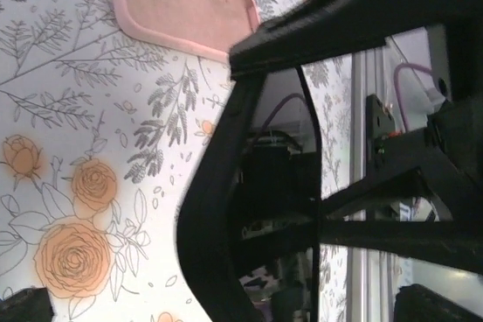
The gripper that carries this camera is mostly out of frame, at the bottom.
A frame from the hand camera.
the pink case at pixel (189, 13) offset from fingertips: 0.024 metres to the left; 0.058 metres up; 0.246 metres forward
